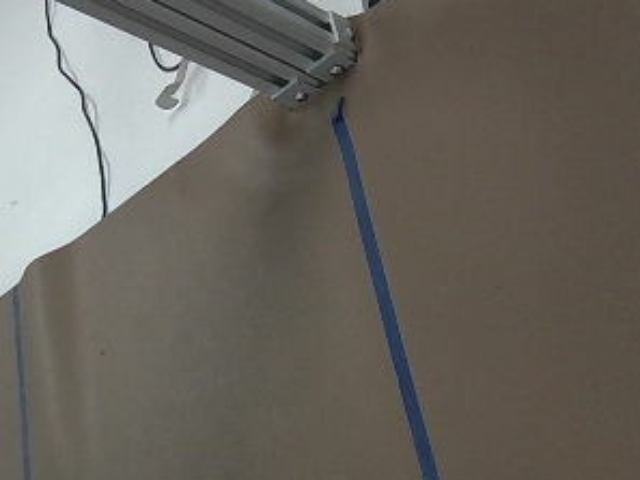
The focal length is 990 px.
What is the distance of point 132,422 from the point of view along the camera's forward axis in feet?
2.43

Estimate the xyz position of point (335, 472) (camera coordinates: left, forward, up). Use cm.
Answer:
(-0.9, 60.2, -14.0)

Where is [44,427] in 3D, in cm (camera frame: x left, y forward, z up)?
(23.3, 82.1, -15.9)

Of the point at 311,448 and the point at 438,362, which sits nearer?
the point at 438,362

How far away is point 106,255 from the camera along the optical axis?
808mm

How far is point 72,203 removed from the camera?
1060mm

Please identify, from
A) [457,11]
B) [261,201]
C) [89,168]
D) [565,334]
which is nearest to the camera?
[565,334]

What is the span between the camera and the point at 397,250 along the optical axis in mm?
606

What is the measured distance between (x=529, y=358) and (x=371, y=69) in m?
0.22

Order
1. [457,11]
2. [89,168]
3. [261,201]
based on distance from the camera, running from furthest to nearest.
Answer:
1. [89,168]
2. [261,201]
3. [457,11]

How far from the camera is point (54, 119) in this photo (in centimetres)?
112.3

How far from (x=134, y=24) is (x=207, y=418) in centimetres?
27.4

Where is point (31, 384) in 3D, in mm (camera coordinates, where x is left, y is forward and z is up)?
(252, 847, -126)

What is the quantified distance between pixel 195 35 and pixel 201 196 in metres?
0.17

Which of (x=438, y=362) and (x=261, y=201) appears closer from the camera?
(x=438, y=362)

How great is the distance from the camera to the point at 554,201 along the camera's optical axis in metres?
0.54

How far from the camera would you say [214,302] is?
0.71 m

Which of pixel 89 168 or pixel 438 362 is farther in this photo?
pixel 89 168

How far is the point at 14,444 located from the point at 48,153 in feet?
1.29

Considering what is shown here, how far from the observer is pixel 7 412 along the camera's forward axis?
86.6 cm

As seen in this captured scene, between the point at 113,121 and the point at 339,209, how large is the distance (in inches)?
18.58

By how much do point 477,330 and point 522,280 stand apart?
1.46 inches

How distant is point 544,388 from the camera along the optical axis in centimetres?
52.3
